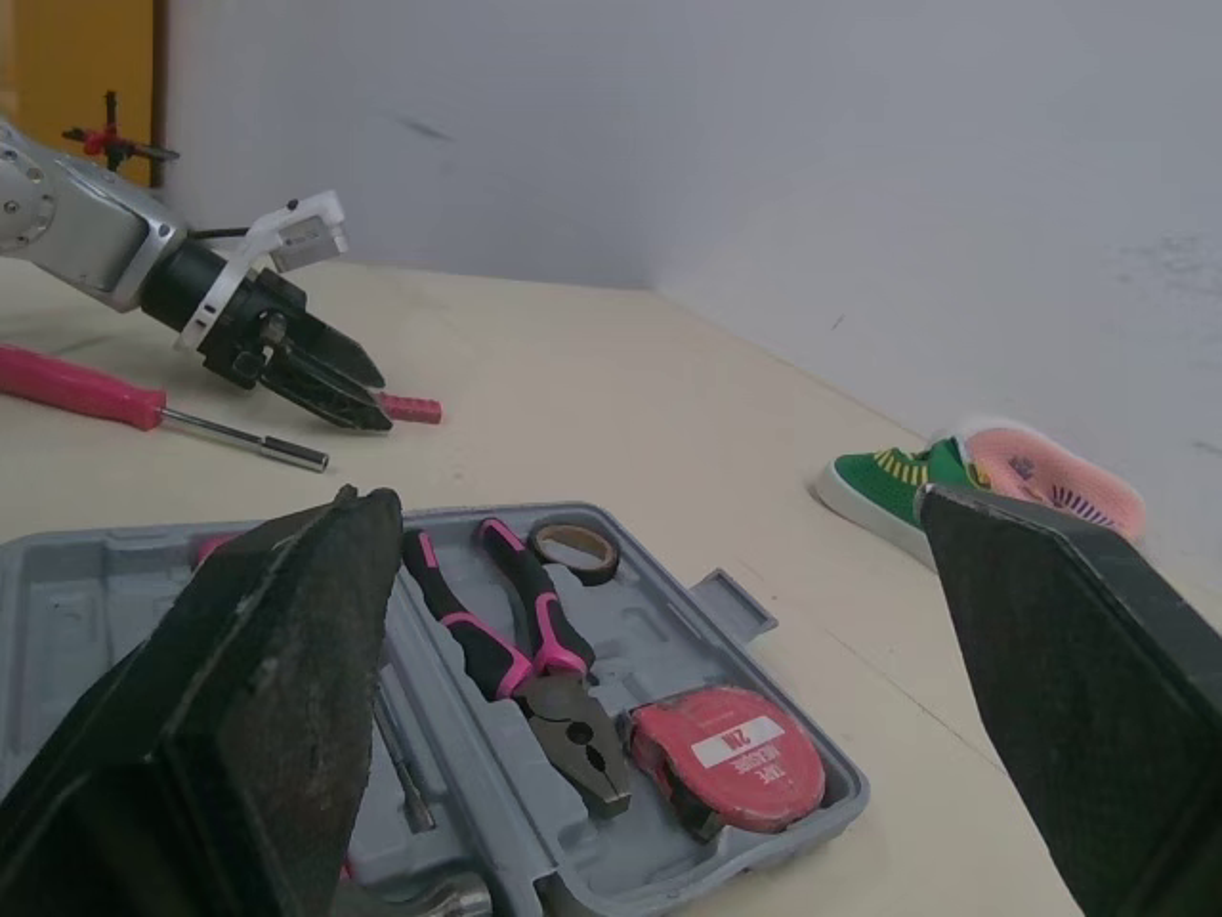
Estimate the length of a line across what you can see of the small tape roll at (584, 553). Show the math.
Physical size ~ 4.3 cm
Opposite edges: (535, 528), (615, 570)
Size in pixels = sqrt((615 - 535)**2 + (570 - 528)**2) = 90 px
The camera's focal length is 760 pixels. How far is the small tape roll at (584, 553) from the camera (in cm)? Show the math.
Distance from the camera = focal length * physical size / size in pixels = 760 * 4.3 / 90 = 36.3 cm
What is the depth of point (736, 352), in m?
0.827
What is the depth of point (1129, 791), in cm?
6.1
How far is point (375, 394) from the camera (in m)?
0.446
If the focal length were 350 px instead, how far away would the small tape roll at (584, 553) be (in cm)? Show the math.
Distance from the camera = focal length * physical size / size in pixels = 350 * 4.3 / 90 = 16.7 cm
